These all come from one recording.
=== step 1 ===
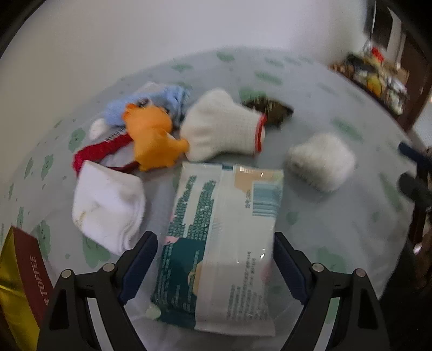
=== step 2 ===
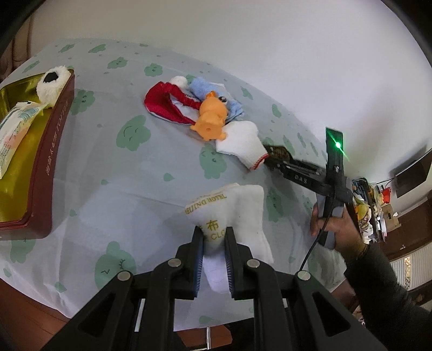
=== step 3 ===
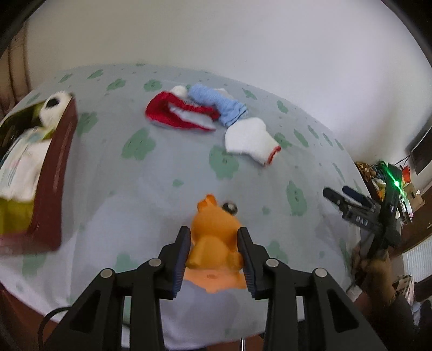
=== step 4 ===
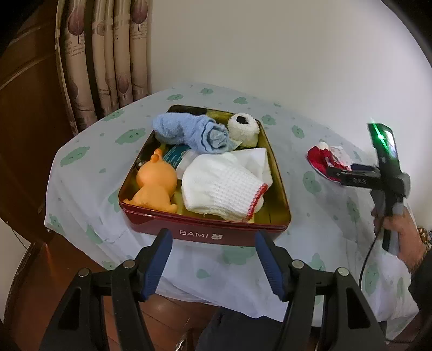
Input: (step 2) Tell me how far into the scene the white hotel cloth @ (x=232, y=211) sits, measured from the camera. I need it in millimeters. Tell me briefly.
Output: It's about 114 mm away.
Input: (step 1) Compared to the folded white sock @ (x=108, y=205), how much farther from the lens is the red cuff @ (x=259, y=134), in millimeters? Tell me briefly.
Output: by 26 mm
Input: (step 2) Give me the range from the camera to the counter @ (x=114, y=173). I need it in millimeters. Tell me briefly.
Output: About 167 mm.
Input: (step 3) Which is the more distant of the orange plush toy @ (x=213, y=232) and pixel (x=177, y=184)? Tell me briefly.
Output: Pixel (x=177, y=184) is deeper.
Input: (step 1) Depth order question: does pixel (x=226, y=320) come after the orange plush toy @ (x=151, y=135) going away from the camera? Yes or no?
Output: No.
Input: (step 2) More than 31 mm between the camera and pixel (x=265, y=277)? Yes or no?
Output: Yes.
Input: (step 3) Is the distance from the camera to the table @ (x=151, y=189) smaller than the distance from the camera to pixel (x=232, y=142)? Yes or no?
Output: Yes.
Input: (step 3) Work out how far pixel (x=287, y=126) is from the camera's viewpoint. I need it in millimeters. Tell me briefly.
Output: It's roughly 398 mm from the lens.
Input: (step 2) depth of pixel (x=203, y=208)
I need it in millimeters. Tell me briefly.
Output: Depth: 110 mm.
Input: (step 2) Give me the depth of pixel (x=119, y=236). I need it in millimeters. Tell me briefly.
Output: That's 145 mm.
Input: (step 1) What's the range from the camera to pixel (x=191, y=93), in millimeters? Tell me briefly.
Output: That's 245 mm.
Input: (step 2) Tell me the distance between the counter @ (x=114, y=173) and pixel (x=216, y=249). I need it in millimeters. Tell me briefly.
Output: Somewhere around 143 mm.
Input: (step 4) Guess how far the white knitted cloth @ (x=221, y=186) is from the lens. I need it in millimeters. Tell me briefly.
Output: Around 176 mm.
